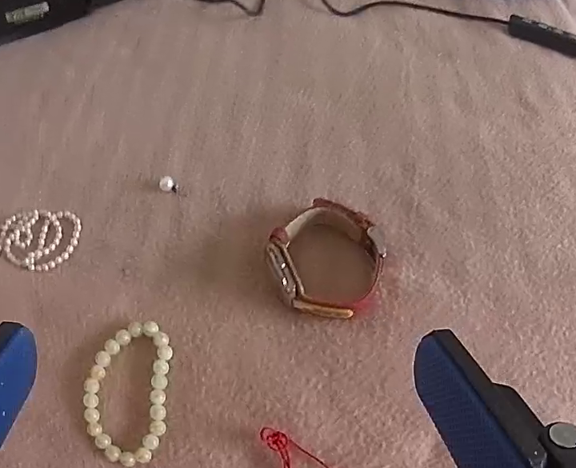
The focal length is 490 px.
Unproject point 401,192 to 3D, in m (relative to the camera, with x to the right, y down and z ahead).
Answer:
(0.065, -0.023, 0.275)

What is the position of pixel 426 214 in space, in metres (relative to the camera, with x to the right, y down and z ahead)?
(0.077, -0.010, 0.267)

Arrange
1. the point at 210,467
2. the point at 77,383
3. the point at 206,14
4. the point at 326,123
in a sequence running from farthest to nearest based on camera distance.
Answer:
the point at 206,14, the point at 326,123, the point at 77,383, the point at 210,467

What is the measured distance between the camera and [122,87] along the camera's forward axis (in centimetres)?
33.4

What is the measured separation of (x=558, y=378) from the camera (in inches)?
8.54

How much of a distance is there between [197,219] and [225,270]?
36mm

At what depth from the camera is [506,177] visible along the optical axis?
0.902 feet

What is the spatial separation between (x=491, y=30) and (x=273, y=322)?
0.927 feet

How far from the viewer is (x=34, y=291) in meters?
0.25

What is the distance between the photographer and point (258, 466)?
0.21 metres

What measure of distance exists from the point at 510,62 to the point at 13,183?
1.200 feet

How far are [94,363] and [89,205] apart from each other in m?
0.10

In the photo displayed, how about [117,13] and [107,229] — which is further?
[117,13]

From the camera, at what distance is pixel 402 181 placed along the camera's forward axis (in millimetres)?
279

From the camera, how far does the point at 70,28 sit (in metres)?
0.38

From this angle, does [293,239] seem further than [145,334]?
Yes

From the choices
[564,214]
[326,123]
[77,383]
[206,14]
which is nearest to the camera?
[77,383]

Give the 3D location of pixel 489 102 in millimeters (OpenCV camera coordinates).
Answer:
(138, -85, 306)

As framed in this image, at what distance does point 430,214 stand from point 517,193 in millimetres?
58

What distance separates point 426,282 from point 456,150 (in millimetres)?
91

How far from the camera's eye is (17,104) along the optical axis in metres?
0.33

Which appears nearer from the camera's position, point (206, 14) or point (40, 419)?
point (40, 419)

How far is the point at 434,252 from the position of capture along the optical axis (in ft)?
0.84
